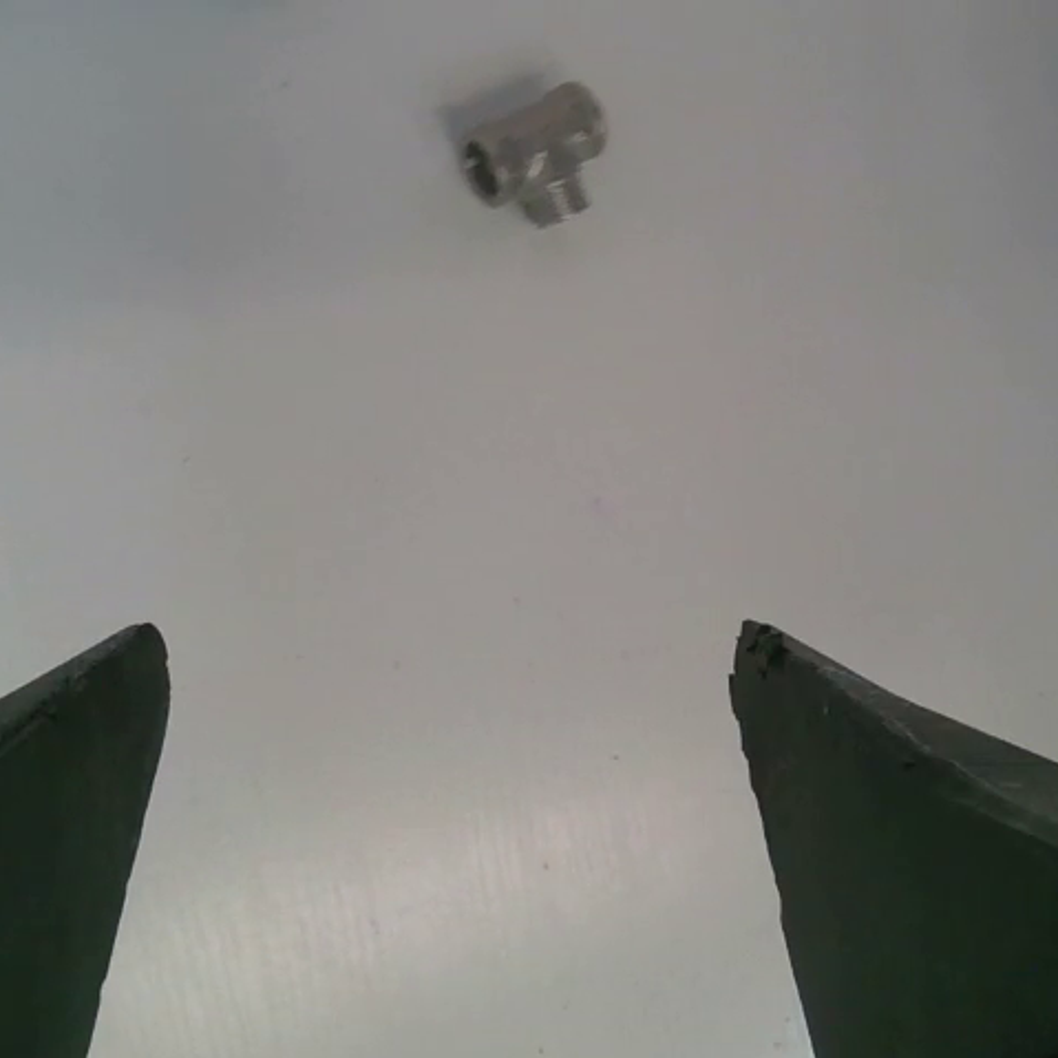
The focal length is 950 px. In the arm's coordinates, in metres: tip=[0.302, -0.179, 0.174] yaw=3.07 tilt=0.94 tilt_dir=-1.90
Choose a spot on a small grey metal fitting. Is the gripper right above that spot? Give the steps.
Small grey metal fitting: at (529, 153)
Going straight down, the gripper lands at: (290, 595)
Gap right in the image ≈ 0.073 m
Gap up in the image ≈ 0.142 m
Image right, in the arm's axes = (cos(yaw), sin(yaw)) = (cos(3.07), sin(3.07)) = (-0.997, 0.072)
Image up, in the arm's axes = (-sin(yaw), cos(yaw)) = (-0.072, -0.997)
Move = gap right · image right + gap up · image up = 0.073 · (-0.997, 0.072) + 0.142 · (-0.072, -0.997) = (-0.083, -0.136) m
New position = tip + move = (0.302, -0.179) + (-0.083, -0.136) = (0.219, -0.315) m
Length of the move = √((-0.083)² + (-0.136)²) = 0.159 m
Lined up (within 0.02 m)? 0.159 ≥ 0.02, so no
